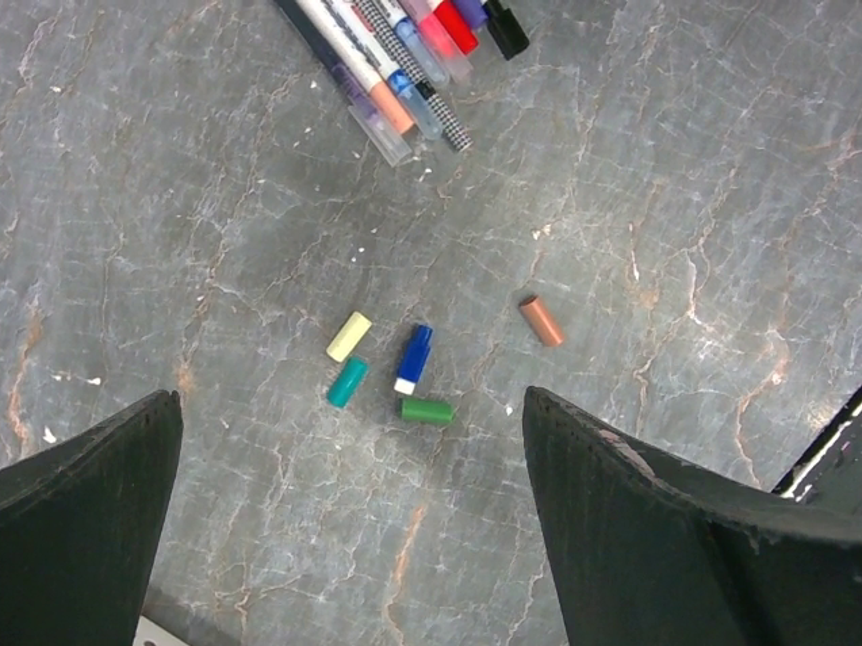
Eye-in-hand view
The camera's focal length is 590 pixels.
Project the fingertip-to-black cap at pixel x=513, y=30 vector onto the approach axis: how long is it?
25.9 centimetres ahead.

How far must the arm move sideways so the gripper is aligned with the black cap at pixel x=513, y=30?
From here, 9.3 centimetres right.

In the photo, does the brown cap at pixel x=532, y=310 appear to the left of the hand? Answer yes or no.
no

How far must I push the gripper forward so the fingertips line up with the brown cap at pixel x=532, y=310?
14.4 centimetres ahead.

